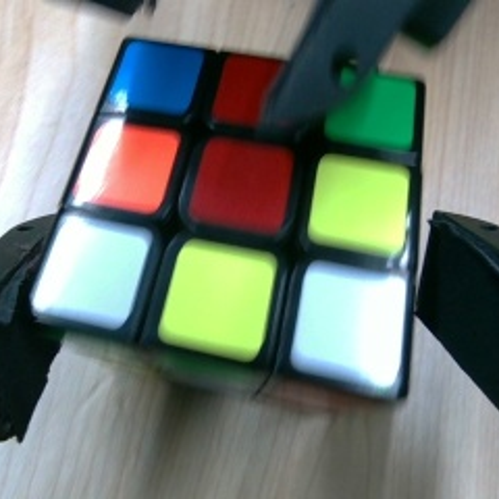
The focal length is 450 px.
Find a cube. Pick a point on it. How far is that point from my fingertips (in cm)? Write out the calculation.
Where the fingertips would meet: pixel (238, 230), depth ≈ 10.8 cm
Cube: pixel (235, 223), depth ≈ 6.3 cm
Forward = object depth − fingertip depth = 6.3 − 10.8 = -4.5 cm
Right of the fingertips ≈ -0.2 cm
Down from the fingertips ≈ 0.1 cm
Straight-line distance = √(forward² + right² + down²) = √((-4.5)² + (-0.2)² + 0.1²) = 4.5 cm
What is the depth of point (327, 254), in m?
0.061
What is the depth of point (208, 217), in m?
0.063
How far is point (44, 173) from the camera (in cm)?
13.9
